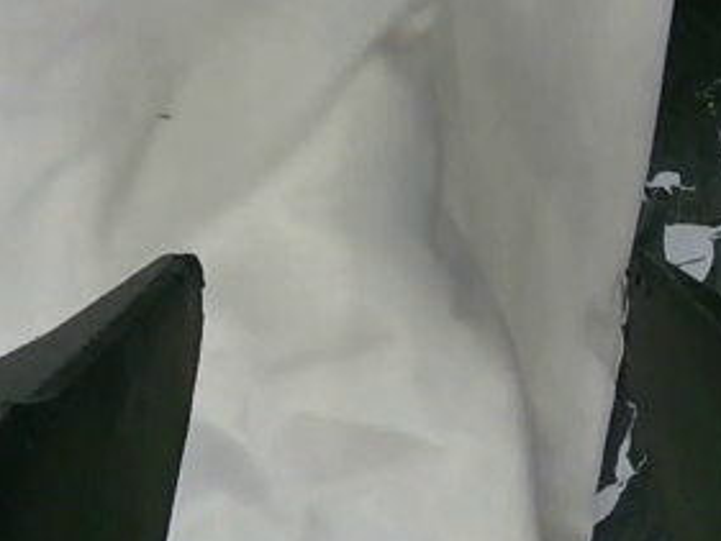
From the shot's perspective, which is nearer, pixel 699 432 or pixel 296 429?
pixel 699 432

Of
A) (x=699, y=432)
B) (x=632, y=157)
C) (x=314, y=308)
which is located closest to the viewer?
(x=699, y=432)

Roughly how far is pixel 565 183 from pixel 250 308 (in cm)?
8.0

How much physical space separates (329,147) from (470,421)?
0.06 metres

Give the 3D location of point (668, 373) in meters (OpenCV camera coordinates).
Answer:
(0.039, 0.013, 0.126)

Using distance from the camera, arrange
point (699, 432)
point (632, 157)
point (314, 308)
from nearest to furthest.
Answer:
1. point (699, 432)
2. point (314, 308)
3. point (632, 157)

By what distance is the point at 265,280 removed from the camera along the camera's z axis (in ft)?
0.68

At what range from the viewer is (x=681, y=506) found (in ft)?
0.40

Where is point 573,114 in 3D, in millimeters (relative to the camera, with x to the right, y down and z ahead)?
(50, -37, 231)

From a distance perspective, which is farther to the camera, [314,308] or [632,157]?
[632,157]

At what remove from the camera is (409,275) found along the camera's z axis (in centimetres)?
20.5

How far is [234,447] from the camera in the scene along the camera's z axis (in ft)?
0.72

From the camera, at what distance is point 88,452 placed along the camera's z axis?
10.4 cm

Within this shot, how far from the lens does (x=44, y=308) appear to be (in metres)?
0.22

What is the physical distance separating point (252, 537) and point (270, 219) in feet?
0.23

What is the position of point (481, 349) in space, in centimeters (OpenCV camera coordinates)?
(2.5, 1.6, 20.8)

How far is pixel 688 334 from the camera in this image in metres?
0.12

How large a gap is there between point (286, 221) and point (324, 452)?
0.05 metres

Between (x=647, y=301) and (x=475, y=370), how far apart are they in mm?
74

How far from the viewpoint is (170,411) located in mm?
136

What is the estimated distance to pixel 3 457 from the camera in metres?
0.09

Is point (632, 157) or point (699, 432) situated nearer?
point (699, 432)
